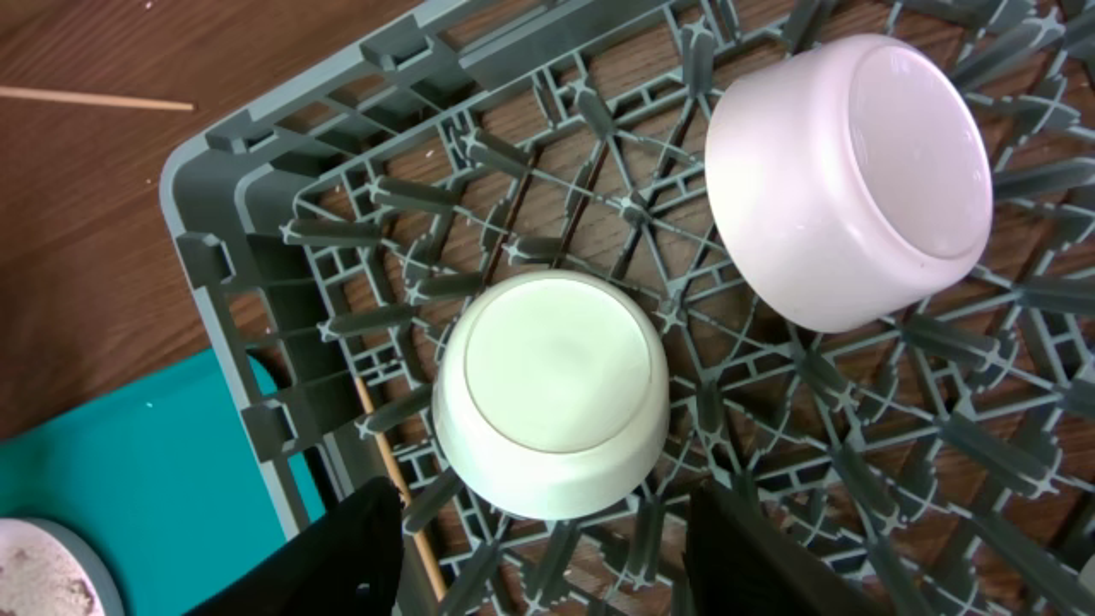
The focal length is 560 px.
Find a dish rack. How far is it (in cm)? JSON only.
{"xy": [473, 154], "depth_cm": 25.2}
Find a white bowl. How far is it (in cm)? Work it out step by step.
Location: (553, 375)
Edges: (550, 271), (550, 519)
Apparent span = 519 - 271 = 248 px
Actual span ~ 11.1 cm
Distance from the camera = focal length * actual span / apparent span = 560 * 11.1 / 248 = 25.1 cm
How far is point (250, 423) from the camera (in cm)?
28.2
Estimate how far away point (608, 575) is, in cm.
33.9
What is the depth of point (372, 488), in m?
0.088
